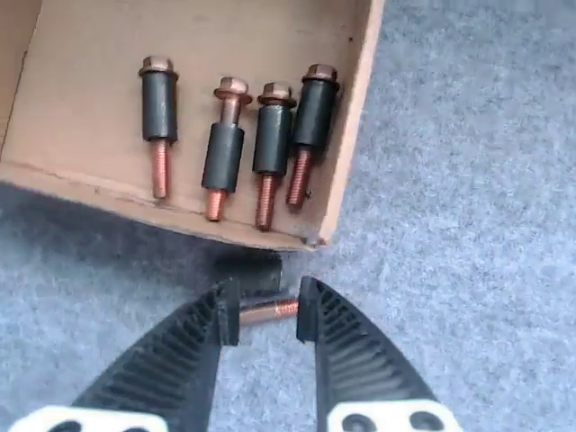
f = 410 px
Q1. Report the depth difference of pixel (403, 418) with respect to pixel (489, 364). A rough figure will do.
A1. around -126 mm

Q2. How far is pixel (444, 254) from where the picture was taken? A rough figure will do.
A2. around 205 mm

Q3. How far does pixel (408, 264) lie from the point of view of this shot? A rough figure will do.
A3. around 205 mm

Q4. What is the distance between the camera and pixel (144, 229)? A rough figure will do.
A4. around 218 mm

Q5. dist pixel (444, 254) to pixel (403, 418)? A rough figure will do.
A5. around 144 mm

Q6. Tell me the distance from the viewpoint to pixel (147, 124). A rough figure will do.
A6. around 198 mm

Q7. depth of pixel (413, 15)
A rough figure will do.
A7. around 216 mm

